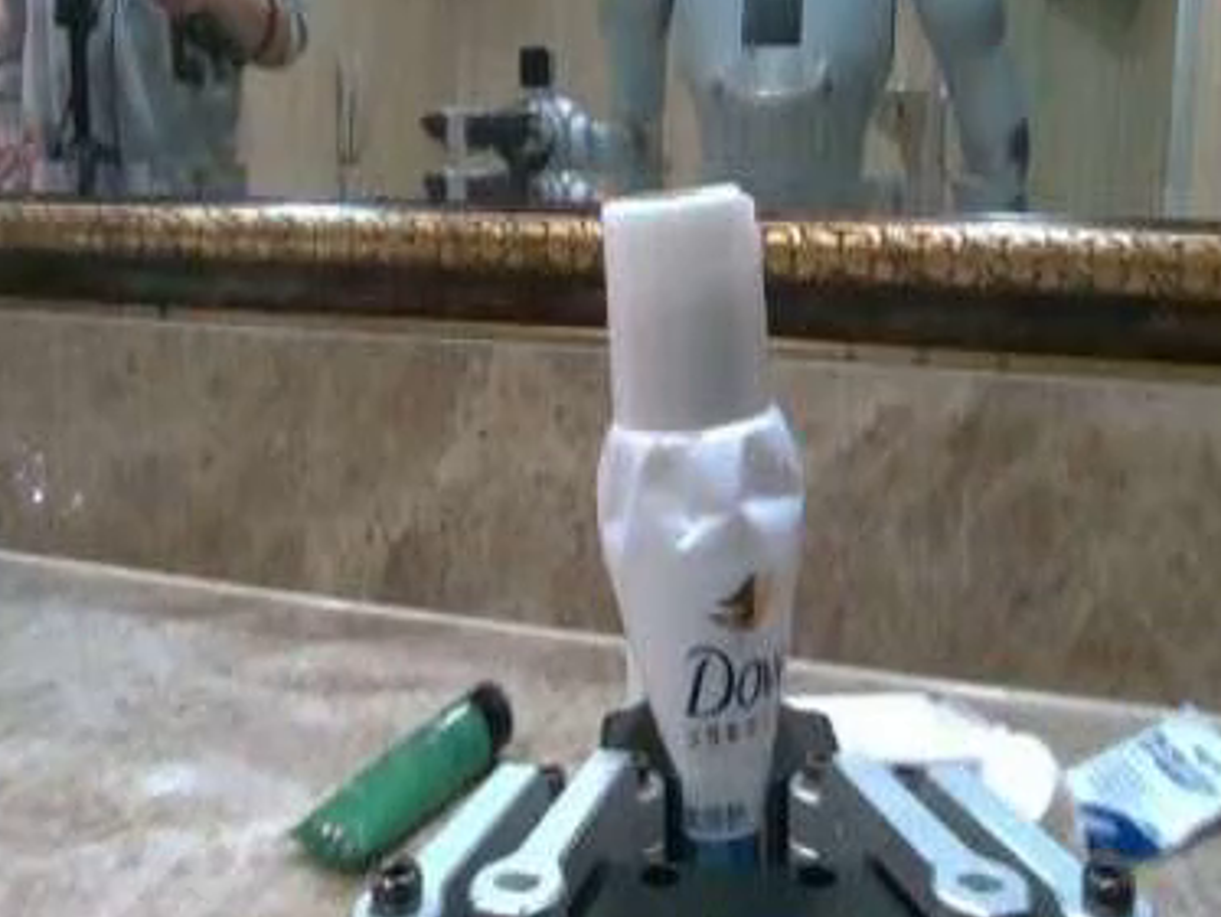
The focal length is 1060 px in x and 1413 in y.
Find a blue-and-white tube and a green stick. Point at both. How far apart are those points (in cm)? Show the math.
Blue-and-white tube: pixel (1170, 781), depth ≈ 44.2 cm
Green stick: pixel (406, 781), depth ≈ 43.3 cm
Difference in the image plane ≈ 31.8 cm
Depth difference = 44.2 − 43.3 = 0.9 cm
Straight-line distance = √(difference in the image plane² + depth difference²) = √(31.8² + 0.9²) = 31.8 cm
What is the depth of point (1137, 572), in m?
0.51
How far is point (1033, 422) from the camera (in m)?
0.52
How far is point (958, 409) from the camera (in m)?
0.52
